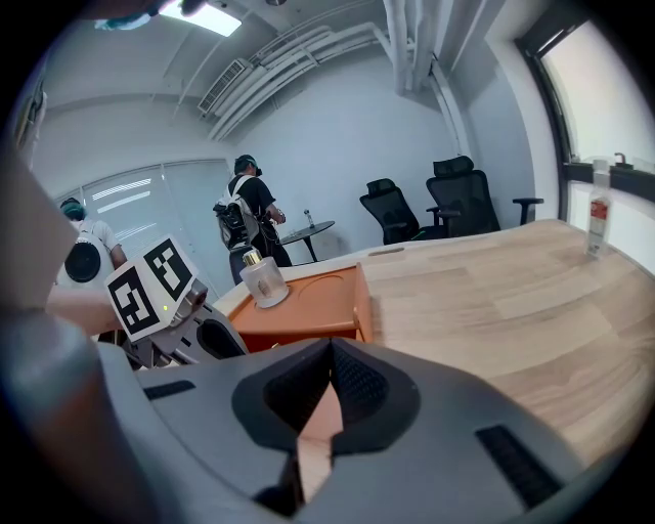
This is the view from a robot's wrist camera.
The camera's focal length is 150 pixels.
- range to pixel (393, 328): 21.8 cm.
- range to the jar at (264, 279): 25.2 cm.
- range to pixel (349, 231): 212.1 cm.
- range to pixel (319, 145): 172.2 cm.
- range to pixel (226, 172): 201.0 cm.
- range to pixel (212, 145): 172.6 cm.
